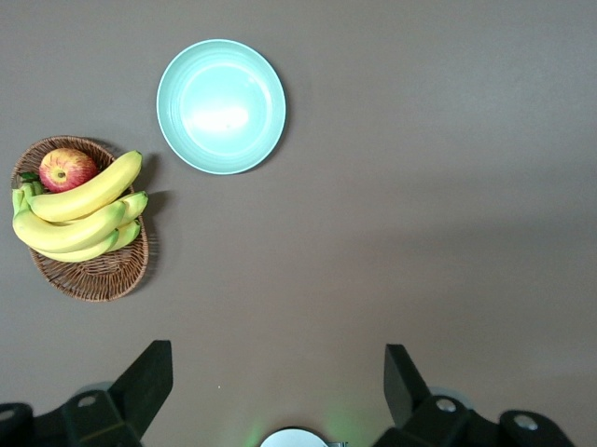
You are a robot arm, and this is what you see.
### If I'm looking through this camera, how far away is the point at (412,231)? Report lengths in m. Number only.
0.606

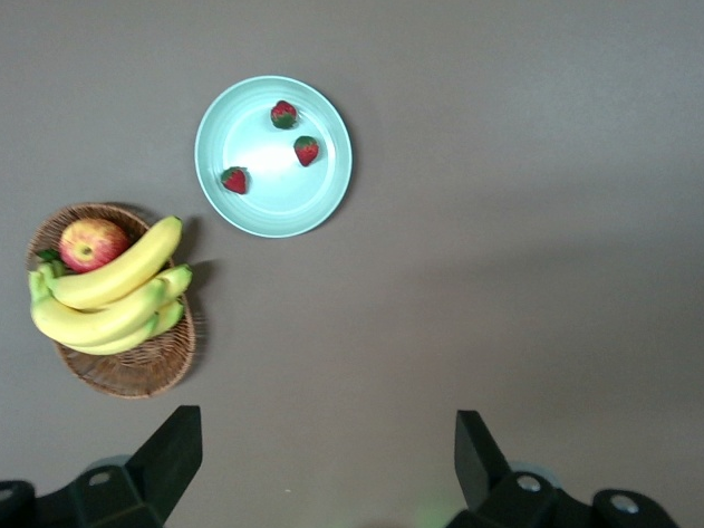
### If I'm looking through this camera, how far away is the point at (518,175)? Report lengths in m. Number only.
0.561

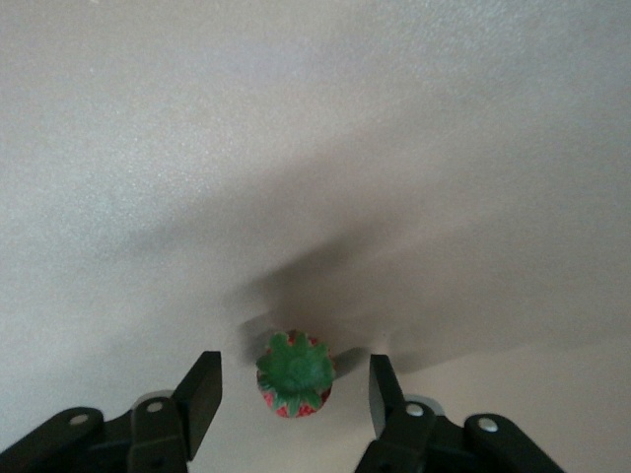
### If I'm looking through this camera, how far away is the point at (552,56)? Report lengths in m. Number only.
0.118

